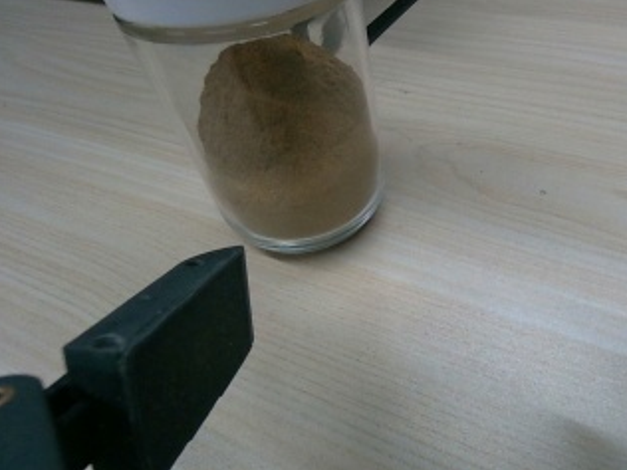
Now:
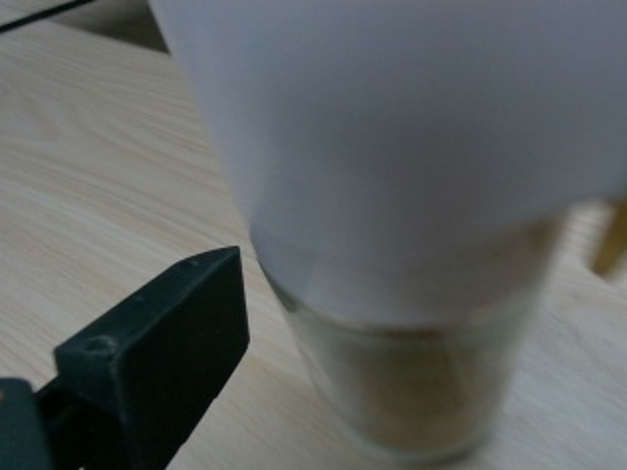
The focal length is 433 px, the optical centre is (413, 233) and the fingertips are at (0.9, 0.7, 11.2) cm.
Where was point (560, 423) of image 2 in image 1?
[434, 226]
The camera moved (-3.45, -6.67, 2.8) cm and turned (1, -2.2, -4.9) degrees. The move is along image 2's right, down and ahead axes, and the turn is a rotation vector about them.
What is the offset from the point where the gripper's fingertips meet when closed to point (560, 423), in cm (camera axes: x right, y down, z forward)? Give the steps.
Match in image 1: (434, 226)
Lens distortion: small
Without the rotation = (434, 226) rotated by (-1, 2.2, 4.9) degrees = (451, 236)
Disparity in y = 236 − 423 = -187 px
Pixels from centre = 236 − 233 = 3 px
Depth = (focal length × move down − pixels from centre × move ahead) ÷ disparity = (433 × (-6.67) − 3 × 2.8) ÷ (-187) = (-2888.11 − 8.4) ÷ (-187) = -2896.51 ÷ (-187) = 15.5 cm
Right of the camera = (x − centre x) × depth ÷ focal length = (560 − 413) × 15.5 ÷ 433 = 5.3 cm
Down from the camera = (y − centre y) × depth ÷ focal length = (423 − 233) × 15.5 ÷ 433 = 6.8 cm
From the fingertips = (right, down, depth) − fingertips = (5.3, 6.8, 15.5) − (0.9, 0.7, 11.2) = (4.4, 6.1, 4.3) cm
Between the fingers? no
